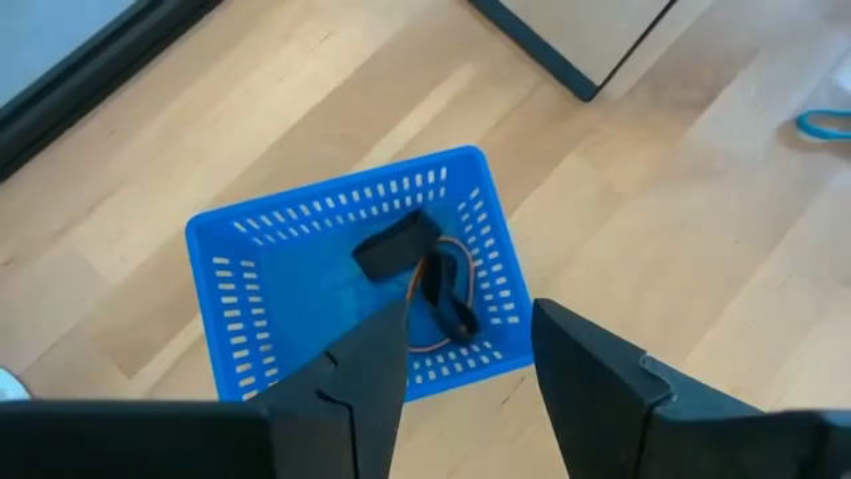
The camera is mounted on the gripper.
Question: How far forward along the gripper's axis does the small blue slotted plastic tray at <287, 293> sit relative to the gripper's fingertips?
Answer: Still 13.6 centimetres.

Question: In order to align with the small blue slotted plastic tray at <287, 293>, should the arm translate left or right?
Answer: Left, that's it.

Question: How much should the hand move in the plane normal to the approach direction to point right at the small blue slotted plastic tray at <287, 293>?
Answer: Move 9.6 centimetres to the left and 6.1 centimetres down.

